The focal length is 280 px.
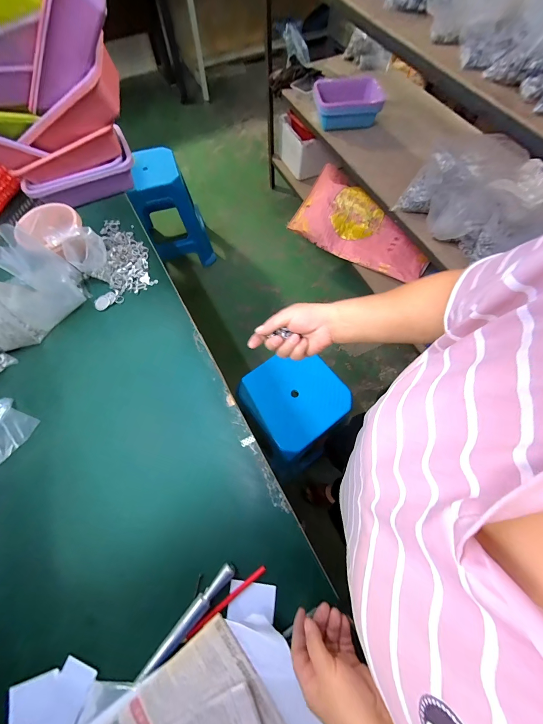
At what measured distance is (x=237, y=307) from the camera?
1.513 m

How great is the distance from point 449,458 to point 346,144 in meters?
1.283

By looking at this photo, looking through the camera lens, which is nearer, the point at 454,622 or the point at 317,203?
the point at 454,622

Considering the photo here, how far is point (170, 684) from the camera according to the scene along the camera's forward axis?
14.04 inches

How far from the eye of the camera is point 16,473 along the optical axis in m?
0.556

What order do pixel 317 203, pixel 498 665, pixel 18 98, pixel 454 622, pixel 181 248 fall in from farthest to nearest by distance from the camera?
pixel 181 248 → pixel 317 203 → pixel 18 98 → pixel 454 622 → pixel 498 665

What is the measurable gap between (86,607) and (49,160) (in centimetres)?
102.1

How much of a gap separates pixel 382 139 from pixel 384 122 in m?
0.080

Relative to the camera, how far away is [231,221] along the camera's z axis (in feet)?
5.779

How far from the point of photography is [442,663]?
152 mm

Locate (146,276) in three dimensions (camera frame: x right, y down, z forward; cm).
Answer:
(-33.4, -22.7, 73.5)

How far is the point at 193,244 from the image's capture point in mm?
1561

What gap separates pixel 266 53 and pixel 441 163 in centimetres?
202.1

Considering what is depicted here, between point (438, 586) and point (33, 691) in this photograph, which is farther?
point (33, 691)

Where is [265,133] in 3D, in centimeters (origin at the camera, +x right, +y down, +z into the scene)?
(-4.7, -167.0, 201.4)

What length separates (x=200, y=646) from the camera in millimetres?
375

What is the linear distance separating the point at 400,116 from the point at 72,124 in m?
1.130

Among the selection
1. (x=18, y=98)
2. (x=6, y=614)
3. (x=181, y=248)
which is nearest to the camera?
(x=6, y=614)

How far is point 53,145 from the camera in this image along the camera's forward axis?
0.706 metres

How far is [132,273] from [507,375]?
805mm

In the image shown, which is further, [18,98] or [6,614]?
[18,98]

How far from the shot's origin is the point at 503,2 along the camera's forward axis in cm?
52.5

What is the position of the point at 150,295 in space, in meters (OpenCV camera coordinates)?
(-0.317, -0.173, 0.723)
